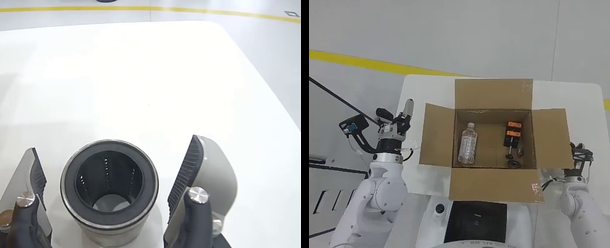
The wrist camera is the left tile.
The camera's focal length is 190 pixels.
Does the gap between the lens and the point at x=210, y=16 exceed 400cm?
Nope.

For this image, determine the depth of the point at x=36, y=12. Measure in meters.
Roughly 1.837m from the viewpoint.

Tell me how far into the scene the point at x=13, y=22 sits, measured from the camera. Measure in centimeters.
Around 167.6cm.

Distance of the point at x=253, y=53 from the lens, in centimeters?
It's about 156.0cm away.

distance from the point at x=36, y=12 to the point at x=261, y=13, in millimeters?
Roughly 2197mm in a straight line.

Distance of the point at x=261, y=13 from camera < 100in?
Yep.

